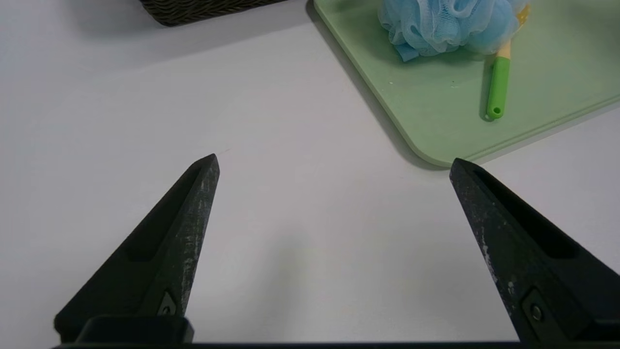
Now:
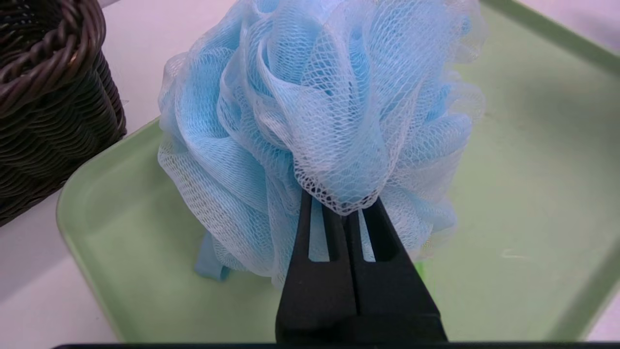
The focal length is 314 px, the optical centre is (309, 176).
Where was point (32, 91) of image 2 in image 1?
out of view
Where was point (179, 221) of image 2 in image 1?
[373, 22]
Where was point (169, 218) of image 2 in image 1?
[367, 19]
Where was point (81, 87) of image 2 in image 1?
out of view
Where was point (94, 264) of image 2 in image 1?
[328, 24]
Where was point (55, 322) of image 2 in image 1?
[304, 44]
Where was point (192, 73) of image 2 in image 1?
out of view
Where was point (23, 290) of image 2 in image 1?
[288, 29]
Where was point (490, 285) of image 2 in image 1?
[545, 89]
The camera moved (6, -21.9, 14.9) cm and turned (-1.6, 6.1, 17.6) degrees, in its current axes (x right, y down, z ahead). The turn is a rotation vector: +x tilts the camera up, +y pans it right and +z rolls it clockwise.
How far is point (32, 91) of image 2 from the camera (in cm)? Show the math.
Same point in image 1: out of view, so can't triangulate
Estimated depth ≈ 12.7 cm
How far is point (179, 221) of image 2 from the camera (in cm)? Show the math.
Same point in image 1: (373, 22)
Lens distortion: small
Corrected for the turn = (373, 22) rotated by (1.6, -6.1, -17.6) degrees = (289, 5)
Parallax in y = 5 − 221 = -216 px
Pixels from centre = 5 − 176 = -171 px
Depth = (focal length × move down − pixels from centre × move ahead) ÷ parallax = (314 × (-21.9) − (-171) × 14.9) ÷ (-216) = (-6876.6 − (-2547.9)) ÷ (-216) = -4328.7 ÷ (-216) = 20.0 cm
